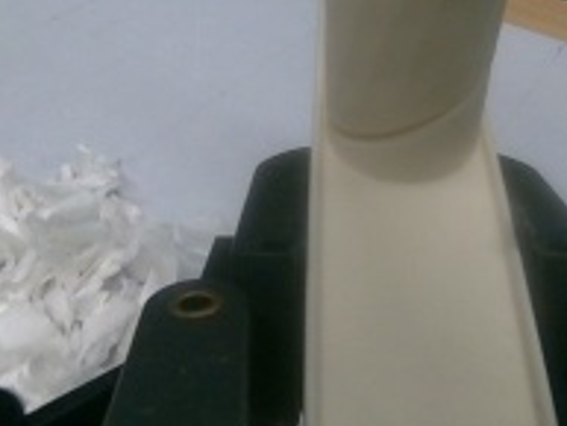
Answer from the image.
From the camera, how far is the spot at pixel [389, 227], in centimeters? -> I'd say 8.6 cm.
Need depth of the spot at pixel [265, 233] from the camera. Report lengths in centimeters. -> It's roughly 8.5 cm from the lens.
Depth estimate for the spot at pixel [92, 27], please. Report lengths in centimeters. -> Close to 34.9 cm.
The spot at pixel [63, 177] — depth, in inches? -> It's about 10.3 in away.
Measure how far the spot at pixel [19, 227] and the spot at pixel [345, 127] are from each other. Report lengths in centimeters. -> Around 17.7 cm.
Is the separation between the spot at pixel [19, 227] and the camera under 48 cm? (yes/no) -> yes
